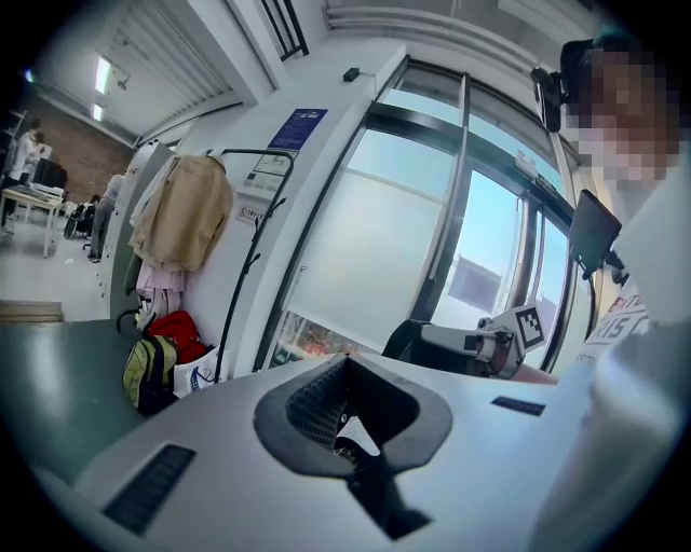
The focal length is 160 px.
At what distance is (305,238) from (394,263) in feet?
2.268

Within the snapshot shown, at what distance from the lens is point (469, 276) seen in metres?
1.066

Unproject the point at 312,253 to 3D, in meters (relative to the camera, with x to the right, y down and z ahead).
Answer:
(-0.265, -0.169, 1.253)

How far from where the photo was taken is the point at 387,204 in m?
1.219

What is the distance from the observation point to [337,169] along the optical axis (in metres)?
1.178

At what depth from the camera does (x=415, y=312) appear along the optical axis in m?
1.052

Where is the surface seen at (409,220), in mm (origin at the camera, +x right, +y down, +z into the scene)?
(492, -430, 1189)

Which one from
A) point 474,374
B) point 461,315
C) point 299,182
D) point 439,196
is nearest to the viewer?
point 474,374

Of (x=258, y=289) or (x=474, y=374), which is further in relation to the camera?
(x=258, y=289)

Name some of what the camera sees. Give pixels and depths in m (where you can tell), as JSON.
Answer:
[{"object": "coat rack", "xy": [251, 254], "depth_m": 0.709}, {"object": "beige coat", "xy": [186, 209]}]

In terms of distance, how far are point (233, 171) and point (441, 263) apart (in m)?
1.733

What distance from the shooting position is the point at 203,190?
0.781 meters

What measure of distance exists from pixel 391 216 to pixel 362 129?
934 millimetres

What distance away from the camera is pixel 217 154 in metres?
0.784

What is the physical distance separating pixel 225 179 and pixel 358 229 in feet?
3.501

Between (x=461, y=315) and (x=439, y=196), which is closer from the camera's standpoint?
(x=461, y=315)

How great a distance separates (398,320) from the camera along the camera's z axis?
45.39 inches

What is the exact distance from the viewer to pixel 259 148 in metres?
0.997
